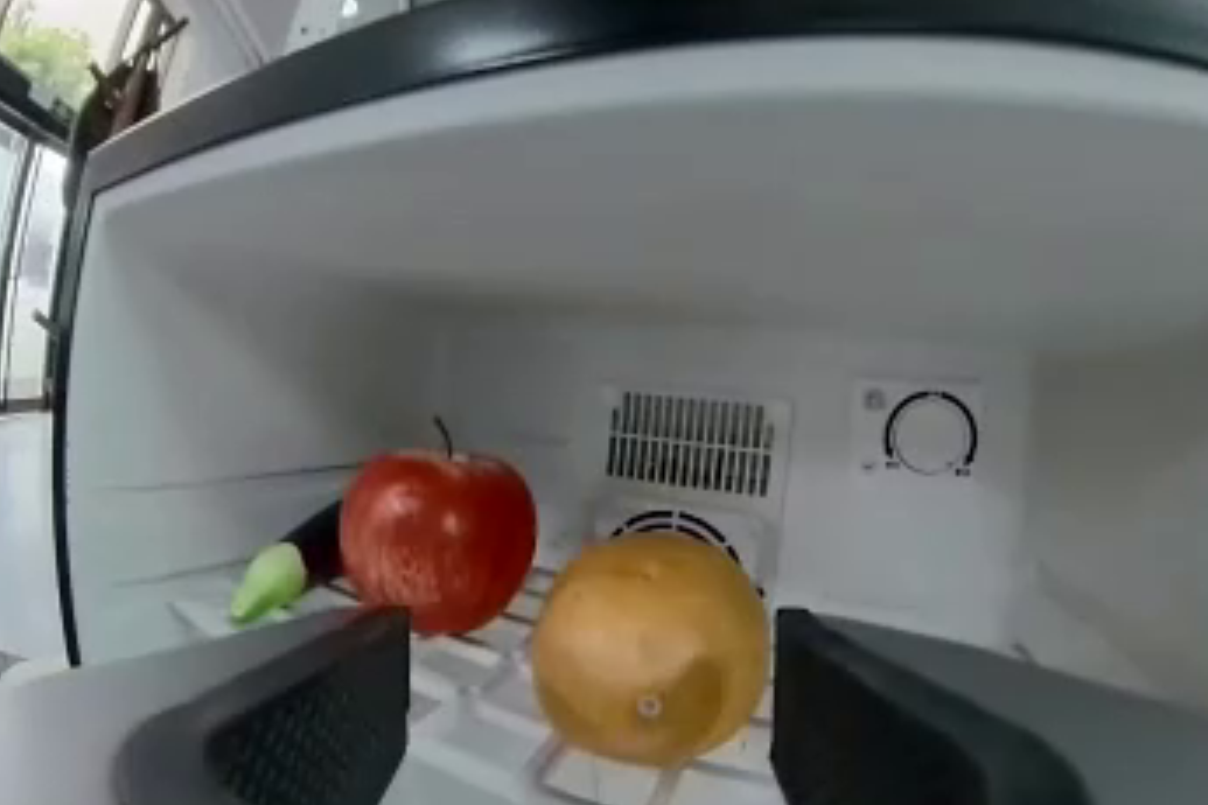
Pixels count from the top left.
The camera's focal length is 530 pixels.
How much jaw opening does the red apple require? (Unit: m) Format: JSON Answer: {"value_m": 0.075}
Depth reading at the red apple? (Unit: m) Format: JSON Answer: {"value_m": 0.176}
